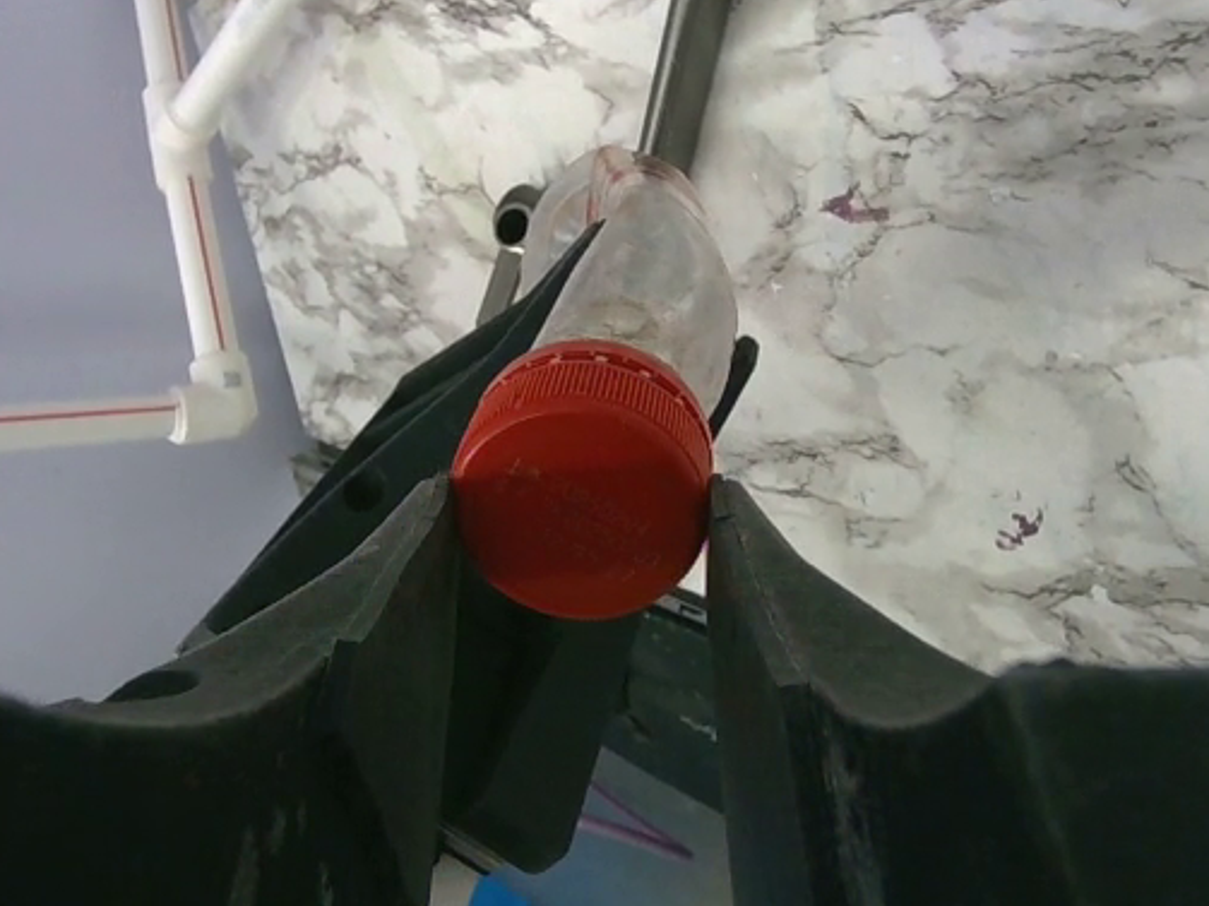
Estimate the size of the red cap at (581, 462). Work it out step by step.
Actual span ≈ 4.3 cm
Opposite edges: (581, 342), (581, 618)
Span in the image = 618 − 342 = 276 px
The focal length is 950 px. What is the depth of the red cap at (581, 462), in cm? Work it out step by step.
Distance from the camera = focal length × actual span ÷ span in the image = 950 × 4.3 ÷ 276 = 14.8 cm
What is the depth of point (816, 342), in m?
0.38
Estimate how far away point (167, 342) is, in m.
0.71
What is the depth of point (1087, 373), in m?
0.31
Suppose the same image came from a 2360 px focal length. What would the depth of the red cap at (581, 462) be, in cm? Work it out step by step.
Distance from the camera = focal length × actual span ÷ span in the image = 2360 × 4.3 ÷ 276 = 36.8 cm
